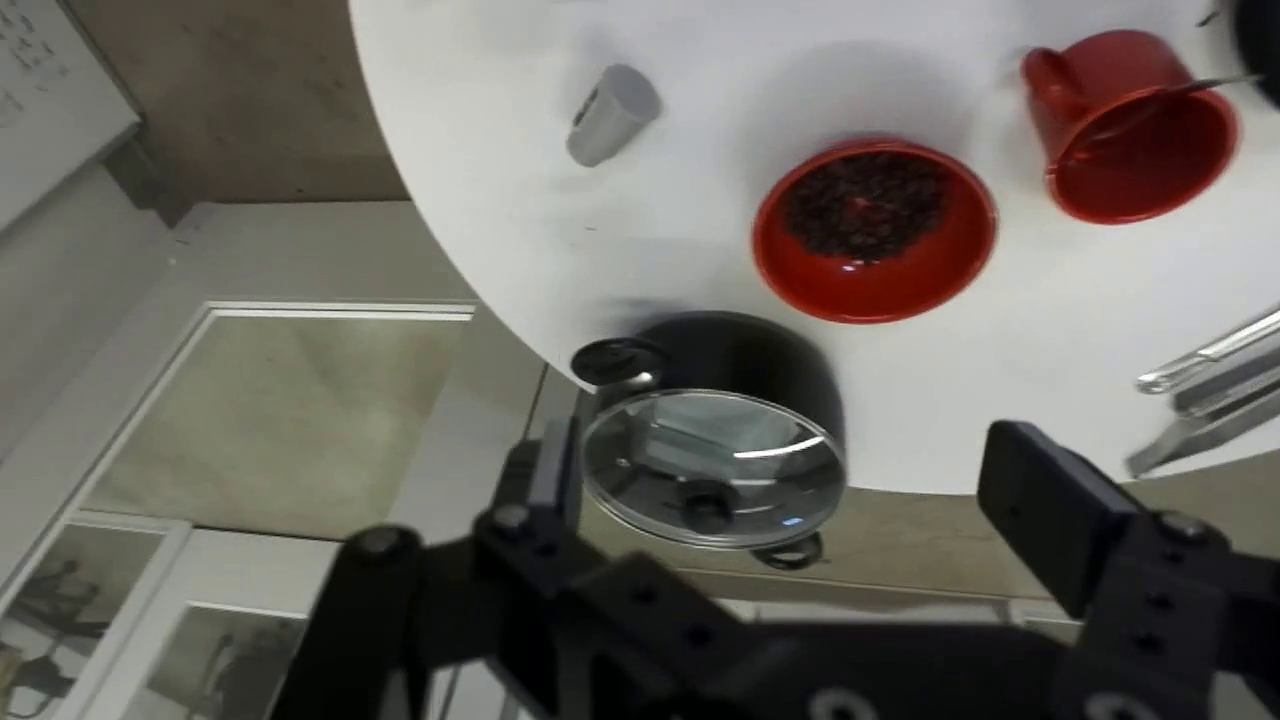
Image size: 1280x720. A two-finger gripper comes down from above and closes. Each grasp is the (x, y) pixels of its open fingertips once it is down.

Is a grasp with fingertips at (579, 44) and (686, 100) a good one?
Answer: No

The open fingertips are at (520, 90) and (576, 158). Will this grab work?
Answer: No

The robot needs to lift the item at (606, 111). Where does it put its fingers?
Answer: [[576, 82], [633, 149]]

